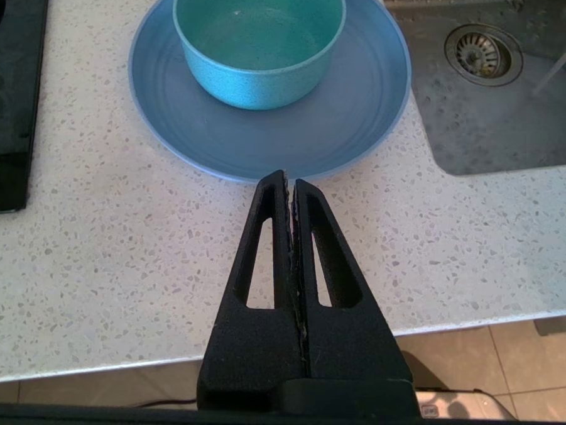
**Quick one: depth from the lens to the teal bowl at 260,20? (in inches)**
12.9 inches

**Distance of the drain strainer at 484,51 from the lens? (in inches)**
13.5 inches

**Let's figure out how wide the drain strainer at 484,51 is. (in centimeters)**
6.4 centimeters

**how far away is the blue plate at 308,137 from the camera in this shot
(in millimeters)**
295 millimeters

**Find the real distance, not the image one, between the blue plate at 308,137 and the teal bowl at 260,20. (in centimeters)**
11.0 centimeters

